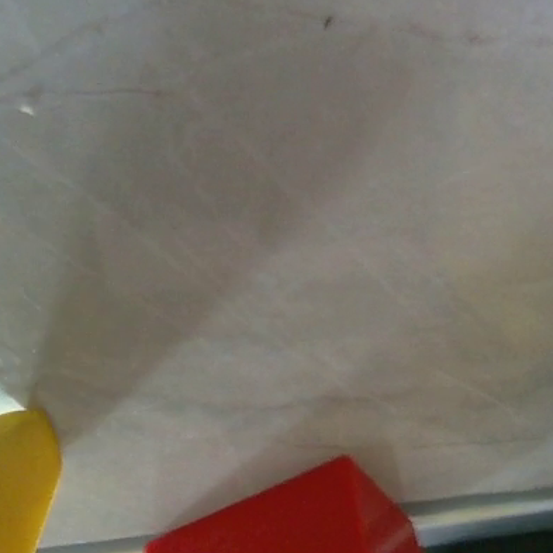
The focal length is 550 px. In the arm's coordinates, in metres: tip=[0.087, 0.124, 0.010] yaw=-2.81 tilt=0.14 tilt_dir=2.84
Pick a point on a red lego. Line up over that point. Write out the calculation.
Red lego: pixel (327, 514)
Going straight down, the gripper lands at: (321, 414)
Gap right in the picture ≈ 0.000 m
Gap up in the picture ≈ -0.016 m
Picture right, in the arm's axes = (cos(yaw), sin(yaw)) = (cos(-2.81), sin(-2.81)) = (-0.946, -0.326)
Picture up, in the arm's axes = (-sin(yaw), cos(yaw)) = (0.326, -0.946)
Move = gap right * picture right + gap up * picture up = 0.000 * (-0.946, -0.326) + (-0.016) * (0.326, -0.946) = (-0.005, 0.015) m
Goal = tip + move = (0.087, 0.124) + (-0.005, 0.015) = (0.082, 0.139) m
Distance to move = sqrt((-0.005)^2 + 0.015^2) = 0.016 m
Lined up to begin with (within 0.02 m)? 0.016 < 0.02, so yes
